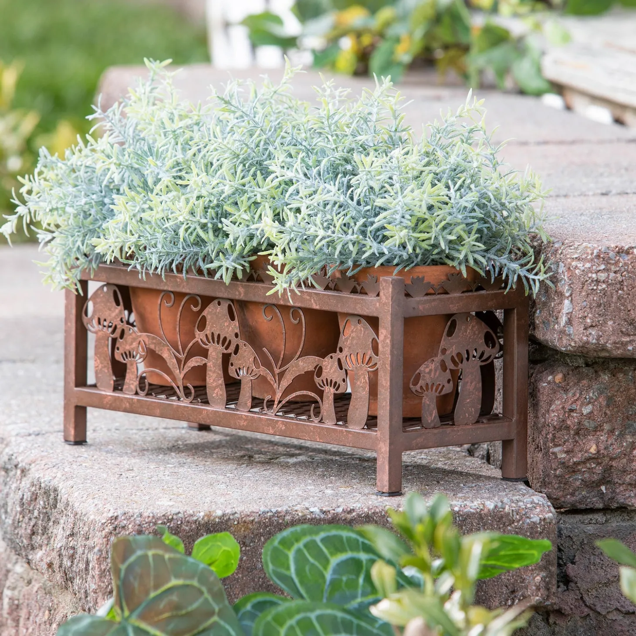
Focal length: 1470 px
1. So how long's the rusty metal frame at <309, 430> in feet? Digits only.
1.3
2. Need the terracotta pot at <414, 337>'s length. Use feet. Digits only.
0.4
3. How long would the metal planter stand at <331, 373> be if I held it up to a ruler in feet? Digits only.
1.3
